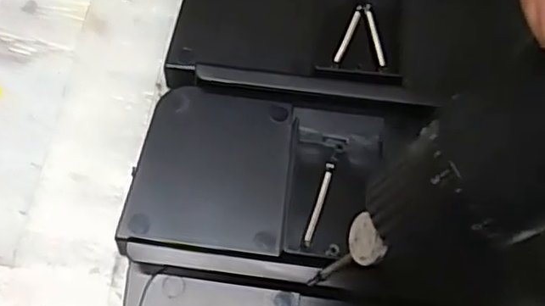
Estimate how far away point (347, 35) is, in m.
0.273
